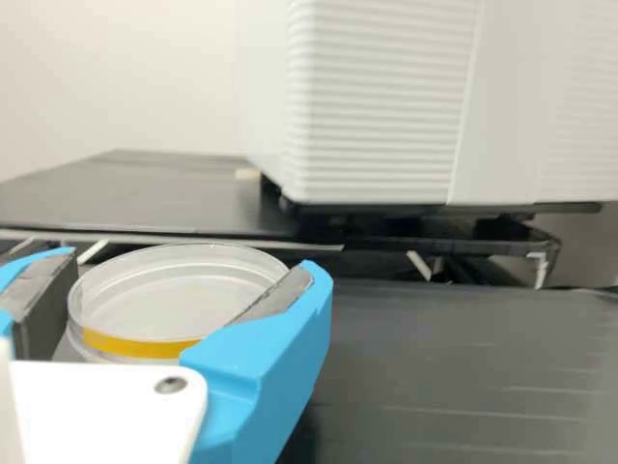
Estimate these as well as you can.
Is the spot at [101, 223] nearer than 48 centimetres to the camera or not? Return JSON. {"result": true}
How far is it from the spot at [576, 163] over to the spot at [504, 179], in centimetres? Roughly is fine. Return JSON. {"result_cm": 6}
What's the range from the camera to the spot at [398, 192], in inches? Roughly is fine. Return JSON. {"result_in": 13}
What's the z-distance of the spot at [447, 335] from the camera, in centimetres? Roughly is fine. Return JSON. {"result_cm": 21}
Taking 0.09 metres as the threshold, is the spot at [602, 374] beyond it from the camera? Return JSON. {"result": true}
